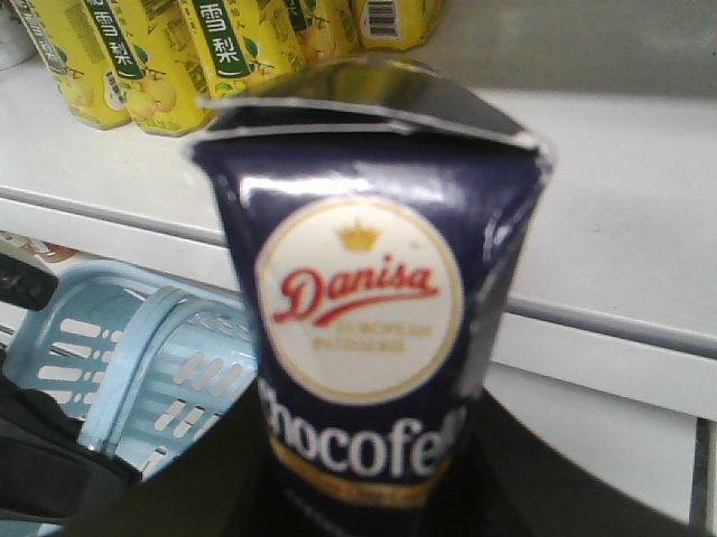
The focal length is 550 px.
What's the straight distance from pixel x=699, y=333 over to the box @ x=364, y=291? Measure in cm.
I'd say 21.0 centimeters.
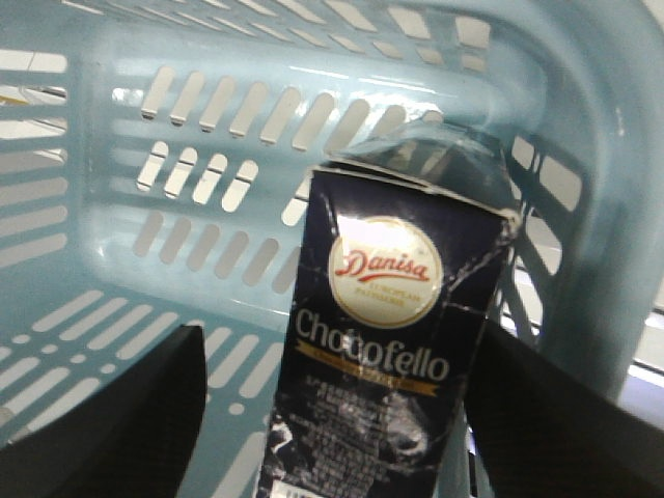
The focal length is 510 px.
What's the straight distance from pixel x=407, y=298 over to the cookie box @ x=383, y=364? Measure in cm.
I'd say 1.5 centimeters.
